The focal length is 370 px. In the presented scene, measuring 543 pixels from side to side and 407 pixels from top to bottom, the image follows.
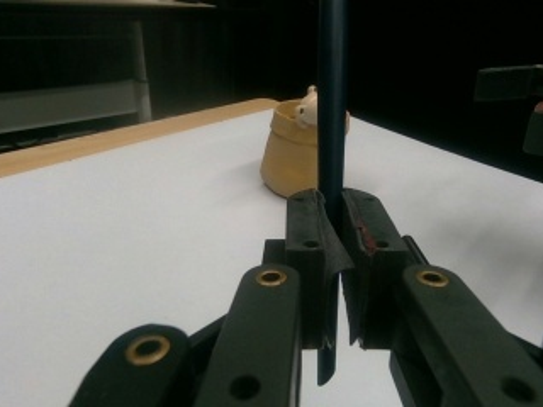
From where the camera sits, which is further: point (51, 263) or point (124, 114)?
point (124, 114)

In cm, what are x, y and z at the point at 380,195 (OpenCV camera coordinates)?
(11.5, -0.8, 37.9)

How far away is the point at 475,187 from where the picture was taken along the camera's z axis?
0.413 metres

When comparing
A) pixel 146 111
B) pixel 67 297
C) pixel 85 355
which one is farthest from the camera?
pixel 146 111

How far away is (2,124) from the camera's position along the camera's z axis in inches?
57.97

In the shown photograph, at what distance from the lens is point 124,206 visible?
13.05 inches

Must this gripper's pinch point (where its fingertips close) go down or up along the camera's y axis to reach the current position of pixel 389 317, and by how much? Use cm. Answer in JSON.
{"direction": "down", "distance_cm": 1.7}

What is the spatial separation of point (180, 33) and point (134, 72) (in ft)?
1.056

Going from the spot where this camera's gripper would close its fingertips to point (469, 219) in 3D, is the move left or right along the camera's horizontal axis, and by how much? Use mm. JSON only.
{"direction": "right", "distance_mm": 179}

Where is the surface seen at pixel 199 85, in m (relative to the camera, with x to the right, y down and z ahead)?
(-0.374, -0.616, 1.939)

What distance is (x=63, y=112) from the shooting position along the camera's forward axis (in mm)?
1602

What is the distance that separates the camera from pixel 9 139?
62.32 inches

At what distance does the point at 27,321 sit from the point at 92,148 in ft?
0.930

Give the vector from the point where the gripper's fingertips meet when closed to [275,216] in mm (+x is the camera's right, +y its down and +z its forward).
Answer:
(-13, 5, 223)

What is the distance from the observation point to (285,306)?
0.205 ft

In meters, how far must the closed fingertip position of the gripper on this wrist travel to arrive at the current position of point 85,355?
0.171

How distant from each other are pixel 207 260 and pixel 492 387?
249mm

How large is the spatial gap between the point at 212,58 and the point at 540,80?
5.958 ft

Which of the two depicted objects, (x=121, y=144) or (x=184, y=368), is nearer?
(x=184, y=368)

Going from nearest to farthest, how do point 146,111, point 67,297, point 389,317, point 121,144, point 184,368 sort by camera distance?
point 184,368, point 389,317, point 67,297, point 121,144, point 146,111

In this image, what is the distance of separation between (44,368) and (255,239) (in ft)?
0.522

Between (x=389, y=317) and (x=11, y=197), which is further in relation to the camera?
(x=11, y=197)

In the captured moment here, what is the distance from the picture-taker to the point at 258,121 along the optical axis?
0.540 meters

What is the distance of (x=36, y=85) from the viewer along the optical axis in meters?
1.514

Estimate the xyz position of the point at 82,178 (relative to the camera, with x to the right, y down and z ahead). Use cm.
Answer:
(-18.2, -2.4, 36.5)

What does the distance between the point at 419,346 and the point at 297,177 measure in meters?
0.285

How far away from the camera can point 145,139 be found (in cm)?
49.5
